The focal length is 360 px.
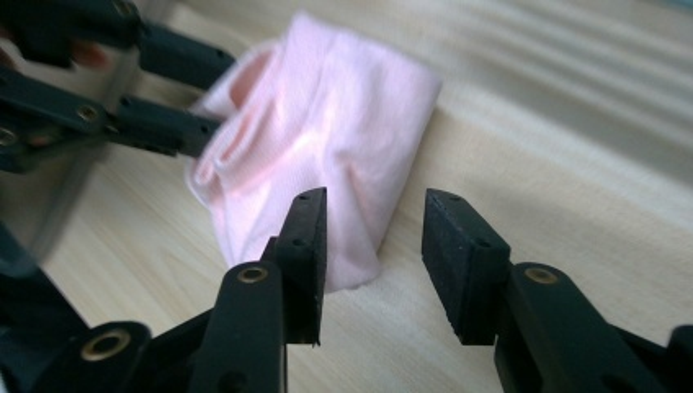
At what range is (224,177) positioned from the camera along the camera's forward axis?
0.124 m

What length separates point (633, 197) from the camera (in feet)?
0.361

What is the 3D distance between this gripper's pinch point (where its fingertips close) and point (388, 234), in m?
0.028

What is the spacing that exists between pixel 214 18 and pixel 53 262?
0.173 m

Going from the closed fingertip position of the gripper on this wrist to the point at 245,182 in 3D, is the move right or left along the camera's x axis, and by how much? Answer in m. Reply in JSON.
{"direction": "left", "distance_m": 0.044}

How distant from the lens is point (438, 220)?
0.088m

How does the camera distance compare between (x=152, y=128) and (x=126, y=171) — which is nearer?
(x=152, y=128)

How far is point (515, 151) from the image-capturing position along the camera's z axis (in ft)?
0.405

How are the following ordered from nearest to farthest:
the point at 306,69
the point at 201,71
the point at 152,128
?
the point at 306,69 < the point at 152,128 < the point at 201,71

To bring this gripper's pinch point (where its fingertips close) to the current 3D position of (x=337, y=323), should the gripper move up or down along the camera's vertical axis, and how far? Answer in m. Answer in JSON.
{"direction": "down", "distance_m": 0.045}

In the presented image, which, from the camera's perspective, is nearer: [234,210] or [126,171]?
[234,210]

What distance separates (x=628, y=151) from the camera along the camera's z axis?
11.1 cm

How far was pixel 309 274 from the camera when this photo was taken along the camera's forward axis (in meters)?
0.071

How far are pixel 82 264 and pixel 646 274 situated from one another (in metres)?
0.260

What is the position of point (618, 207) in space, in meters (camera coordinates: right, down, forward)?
(0.086, 0.004, 0.111)

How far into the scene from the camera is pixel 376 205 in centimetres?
11.1

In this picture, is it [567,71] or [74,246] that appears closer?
[567,71]

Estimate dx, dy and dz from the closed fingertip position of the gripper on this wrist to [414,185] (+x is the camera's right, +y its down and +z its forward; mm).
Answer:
(17, -10, 23)

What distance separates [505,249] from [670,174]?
0.261 ft

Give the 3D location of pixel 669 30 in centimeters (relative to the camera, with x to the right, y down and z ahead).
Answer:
(10.1, -5.1, 11.0)

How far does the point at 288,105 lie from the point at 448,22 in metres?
0.073

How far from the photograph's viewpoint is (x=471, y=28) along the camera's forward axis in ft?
0.433

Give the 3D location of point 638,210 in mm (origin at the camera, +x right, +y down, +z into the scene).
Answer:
(91, 5, 109)

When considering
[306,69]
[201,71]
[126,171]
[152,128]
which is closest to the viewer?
[306,69]

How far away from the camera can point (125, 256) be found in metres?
0.190

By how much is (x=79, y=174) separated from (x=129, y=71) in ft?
0.220

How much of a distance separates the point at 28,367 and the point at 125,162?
0.126 metres
